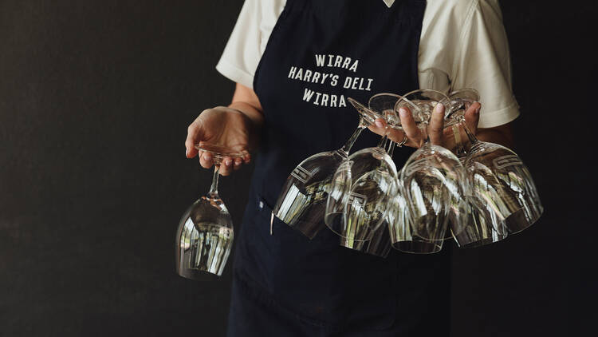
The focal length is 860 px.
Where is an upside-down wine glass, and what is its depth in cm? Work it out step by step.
Location: (431, 174)
Edge pixels: (420, 89), (441, 244)
Size in the image = √((441 - 420)² + (244 - 89)²) = 156 px
True size ≈ 19.5 cm
Distance = focal length × true size / size in the image = 860 × 19.5 / 156 = 107.5 cm
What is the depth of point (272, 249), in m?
1.602
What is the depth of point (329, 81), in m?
1.501
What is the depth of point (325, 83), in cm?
150.4
